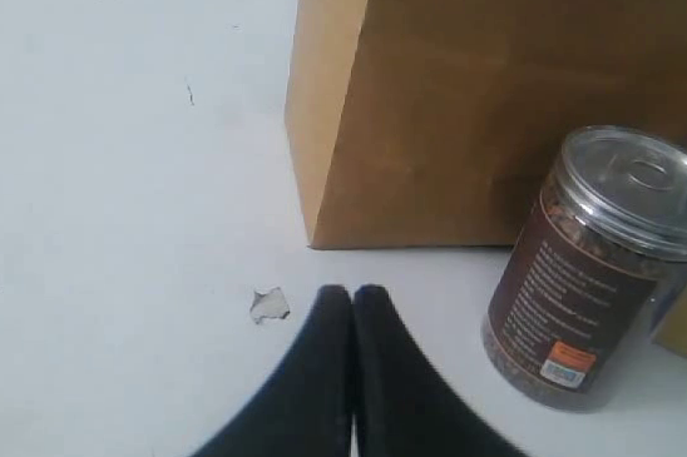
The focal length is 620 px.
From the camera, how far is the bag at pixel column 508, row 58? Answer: 29.2 centimeters
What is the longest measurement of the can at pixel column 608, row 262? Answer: 13.7 centimeters
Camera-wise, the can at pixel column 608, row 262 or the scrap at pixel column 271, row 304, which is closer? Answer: the can
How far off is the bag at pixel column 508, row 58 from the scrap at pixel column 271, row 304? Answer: 17.3 centimeters
